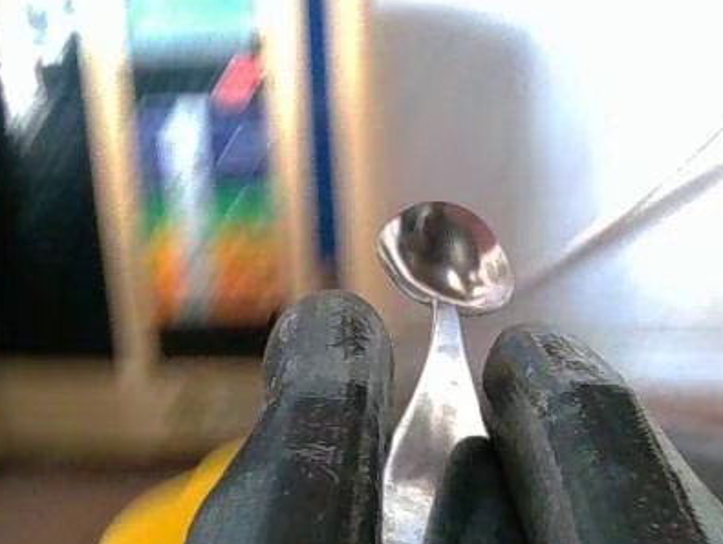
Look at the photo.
(1) The point at (105,92) closer than the point at (586,116)?
Solution: Yes
(2) How far away does the point at (129,198) sit from the point where this was shot?
Solution: About 36.5 centimeters
(3) Give me the depth of the point at (180,103).
Solution: About 35.7 centimeters
(4) So how far away from us is the point at (2,76) in this picture?
Solution: About 36.7 centimeters
(5) From this vantage point, how far off is the point at (539,213)?
Solution: About 50.2 centimeters
